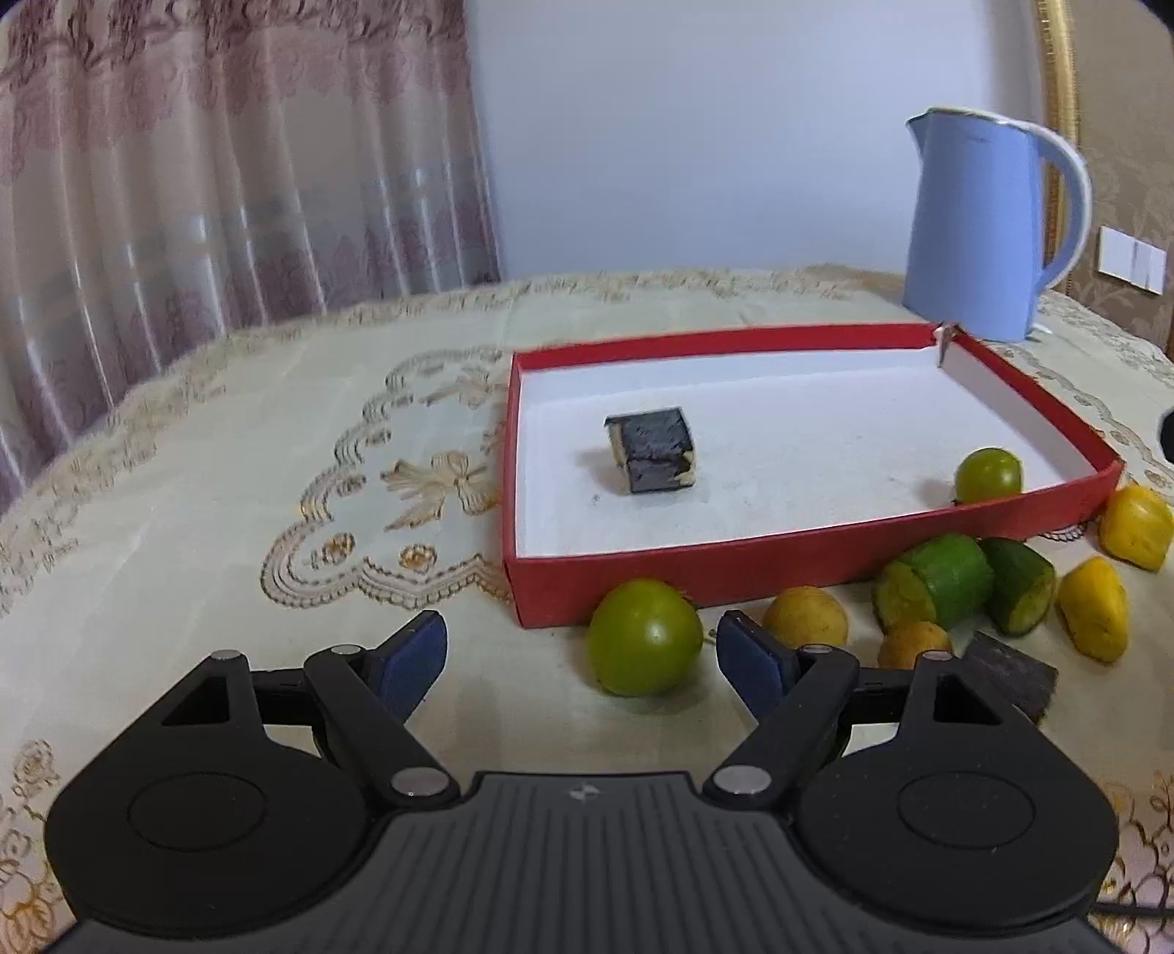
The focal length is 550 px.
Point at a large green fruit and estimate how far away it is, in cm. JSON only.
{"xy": [646, 635], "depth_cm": 14.9}
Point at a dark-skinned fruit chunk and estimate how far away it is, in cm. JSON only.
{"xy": [651, 448], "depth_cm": 22.6}
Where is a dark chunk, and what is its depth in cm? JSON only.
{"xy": [1017, 674], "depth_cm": 11.1}
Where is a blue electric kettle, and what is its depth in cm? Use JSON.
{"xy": [980, 221], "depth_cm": 36.6}
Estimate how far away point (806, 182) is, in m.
0.948
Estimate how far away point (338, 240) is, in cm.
87.2
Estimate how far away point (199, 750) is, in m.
0.056
